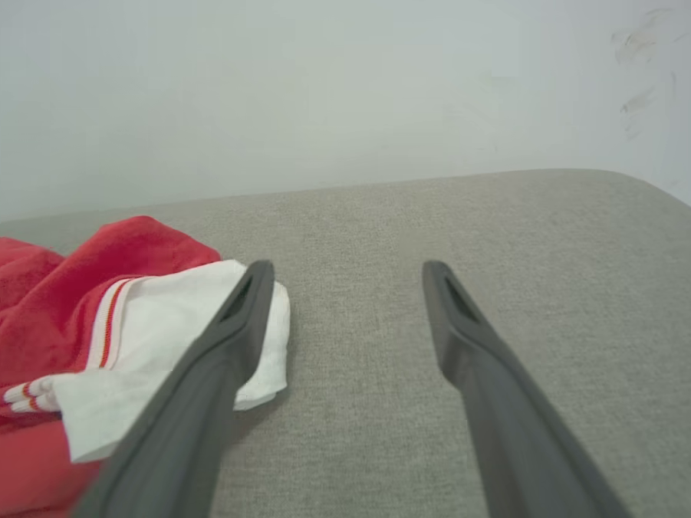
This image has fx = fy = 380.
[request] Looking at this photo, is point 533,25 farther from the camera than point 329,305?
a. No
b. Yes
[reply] b
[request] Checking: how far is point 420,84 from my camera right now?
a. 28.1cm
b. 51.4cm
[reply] b
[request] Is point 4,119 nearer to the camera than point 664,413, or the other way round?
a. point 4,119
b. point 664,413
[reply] b
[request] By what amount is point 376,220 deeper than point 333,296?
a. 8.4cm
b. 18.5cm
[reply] a
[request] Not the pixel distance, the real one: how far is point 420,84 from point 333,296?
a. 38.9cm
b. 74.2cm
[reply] a
